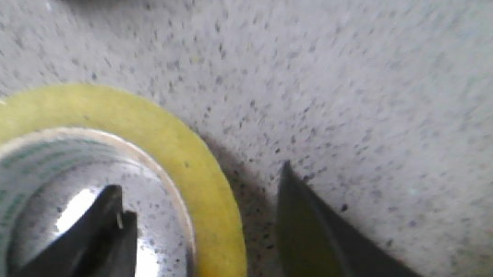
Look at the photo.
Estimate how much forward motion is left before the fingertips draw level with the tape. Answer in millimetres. Approx. 36 millimetres
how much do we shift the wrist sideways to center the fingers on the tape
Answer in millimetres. Left: 40 millimetres
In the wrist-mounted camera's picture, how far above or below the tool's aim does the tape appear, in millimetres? Up: 14 millimetres
